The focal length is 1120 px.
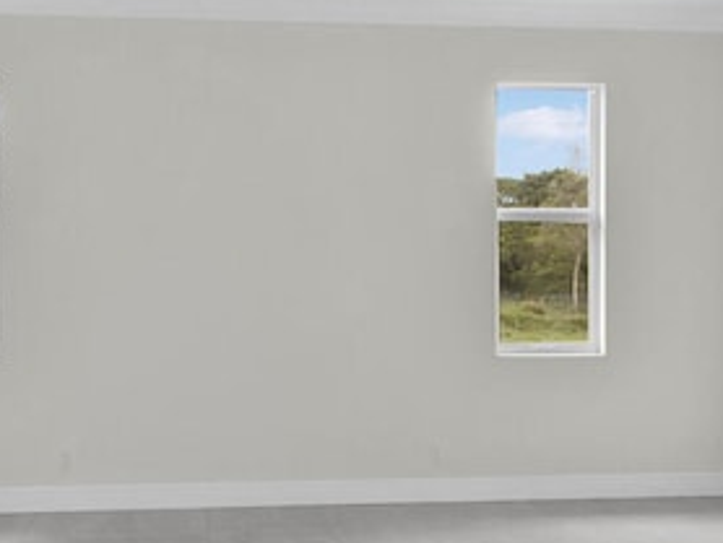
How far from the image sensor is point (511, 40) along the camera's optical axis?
6576 millimetres

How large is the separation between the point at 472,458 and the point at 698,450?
1360mm

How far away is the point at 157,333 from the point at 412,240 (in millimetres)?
1532

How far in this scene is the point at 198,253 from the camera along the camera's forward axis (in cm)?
619

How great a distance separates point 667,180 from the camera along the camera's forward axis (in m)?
6.71

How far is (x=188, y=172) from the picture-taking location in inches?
244

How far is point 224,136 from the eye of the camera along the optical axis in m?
6.25

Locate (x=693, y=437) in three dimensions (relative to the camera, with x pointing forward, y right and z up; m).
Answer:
(6.68, 1.94, -0.98)

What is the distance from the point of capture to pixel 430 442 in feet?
21.0

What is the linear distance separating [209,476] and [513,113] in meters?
2.76

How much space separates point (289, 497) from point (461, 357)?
49.9 inches

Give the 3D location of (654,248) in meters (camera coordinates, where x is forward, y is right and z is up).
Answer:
(6.68, 1.69, 0.13)

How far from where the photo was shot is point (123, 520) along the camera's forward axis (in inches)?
228

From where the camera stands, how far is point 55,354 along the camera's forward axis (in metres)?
6.01

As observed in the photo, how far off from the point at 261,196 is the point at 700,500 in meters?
3.08

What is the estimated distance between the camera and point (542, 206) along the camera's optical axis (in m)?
6.72

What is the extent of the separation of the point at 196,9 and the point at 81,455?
2539 millimetres

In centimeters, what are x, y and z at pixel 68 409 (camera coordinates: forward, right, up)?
(601, -160, -75)
